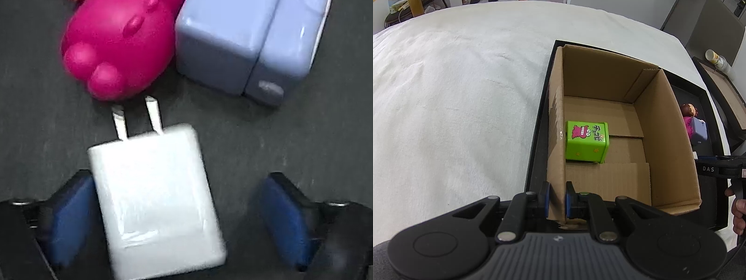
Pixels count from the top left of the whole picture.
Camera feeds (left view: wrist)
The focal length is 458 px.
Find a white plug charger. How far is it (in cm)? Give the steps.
Pixel: (157, 208)
Opposite edges: (141, 134), (172, 275)
Apparent span = sqrt((172 - 141)^2 + (275 - 134)^2) = 144 px
True span: about 4.2 cm
Distance = focal length * true span / apparent span = 458 * 4.2 / 144 = 13.4 cm
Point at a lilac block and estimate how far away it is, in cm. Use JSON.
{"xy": [256, 27], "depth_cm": 12.4}
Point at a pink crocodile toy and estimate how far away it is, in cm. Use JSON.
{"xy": [127, 35], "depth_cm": 13.0}
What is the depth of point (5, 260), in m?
0.070
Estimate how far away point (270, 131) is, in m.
0.151
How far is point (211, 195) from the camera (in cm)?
14.4
